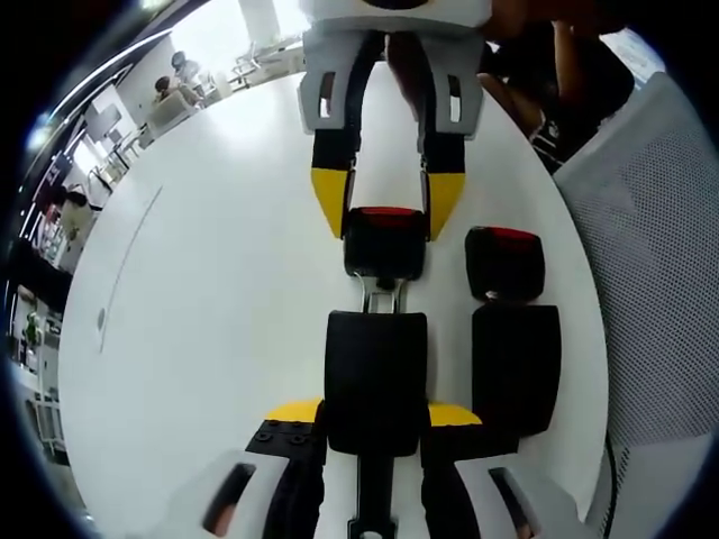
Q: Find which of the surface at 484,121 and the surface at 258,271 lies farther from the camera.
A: the surface at 484,121
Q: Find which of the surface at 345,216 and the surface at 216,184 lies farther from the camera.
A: the surface at 216,184
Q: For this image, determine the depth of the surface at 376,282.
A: approximately 14.5 cm
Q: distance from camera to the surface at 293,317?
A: approximately 14.6 cm
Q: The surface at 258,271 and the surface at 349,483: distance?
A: approximately 15.5 cm
